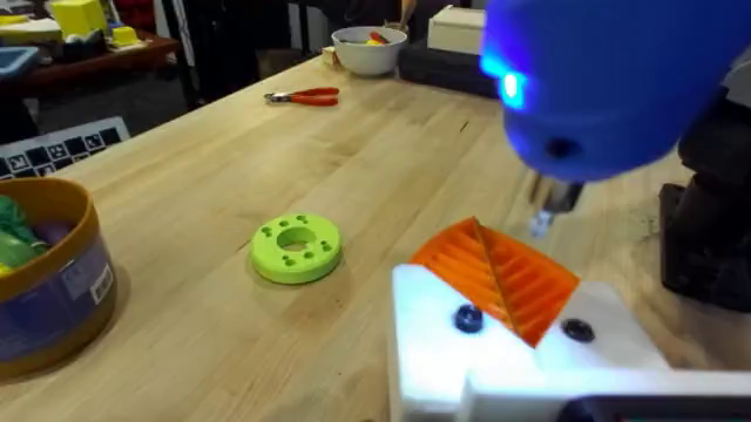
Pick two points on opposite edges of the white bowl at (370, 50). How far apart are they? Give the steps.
True span ≈ 12.5 cm
Opposite edges: (335, 50), (398, 50)
Span in the image = 398 − 335 = 63 px
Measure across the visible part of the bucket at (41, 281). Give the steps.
True span ≈ 14.9 cm
Opposite edges: (58, 178), (58, 362)
Span in the image = 362 − 178 = 184 px
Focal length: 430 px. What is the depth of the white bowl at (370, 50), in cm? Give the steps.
Distance = focal length × true span / span in the image = 430 × 12.5 / 63 = 85.3 cm
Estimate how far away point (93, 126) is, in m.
1.396
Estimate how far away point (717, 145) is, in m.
0.355
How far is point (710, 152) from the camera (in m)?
0.361
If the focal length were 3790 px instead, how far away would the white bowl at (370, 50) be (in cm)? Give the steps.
Distance = focal length × true span / span in the image = 3790 × 12.5 / 63 = 752.0 cm
